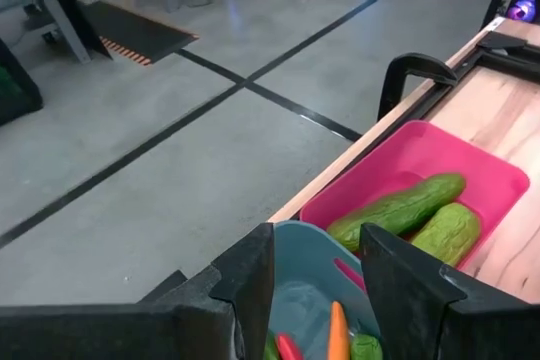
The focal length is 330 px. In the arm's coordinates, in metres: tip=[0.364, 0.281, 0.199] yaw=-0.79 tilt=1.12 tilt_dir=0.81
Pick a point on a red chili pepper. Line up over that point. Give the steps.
Red chili pepper: pixel (285, 339)
Where the gripper would land: below the image
Error right in the image ≈ -0.022 m
Error up in the image ≈ 0.029 m
Image right, in the arm's axes = (cos(yaw), sin(yaw)) = (cos(-0.79), sin(-0.79)) = (0.704, -0.710)
Image up, in the arm's axes = (-sin(yaw), cos(yaw)) = (0.710, 0.704)
Move = error right × image right + error up × image up = -0.022 × (0.704, -0.710) + 0.029 × (0.710, 0.704) = (0.005, 0.036) m
New position = tip + move = (0.364, 0.281) + (0.005, 0.036) = (0.369, 0.317) m
Distance to move = √(0.005² + 0.036²) = 0.036 m
Lined up already (within 0.02 m)? 0.036 ≥ 0.02, so no
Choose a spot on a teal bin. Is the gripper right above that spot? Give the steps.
Teal bin: pixel (318, 270)
Where the gripper would land: below the image
Error right in the image ≈ 0.007 m
Error up in the image ≈ 0.075 m
Image right, in the arm's axes = (cos(yaw), sin(yaw)) = (cos(-0.79), sin(-0.79)) = (0.704, -0.710)
Image up, in the arm's axes = (-sin(yaw), cos(yaw)) = (0.710, 0.704)
Move = error right × image right + error up × image up = 0.007 × (0.704, -0.710) + 0.075 × (0.710, 0.704) = (0.058, 0.048) m
New position = tip + move = (0.364, 0.281) + (0.058, 0.048) = (0.422, 0.329) m
Distance to move = √(0.058² + 0.048²) = 0.075 m
Lined up (within 0.02 m)? 0.075 ≥ 0.02, so no
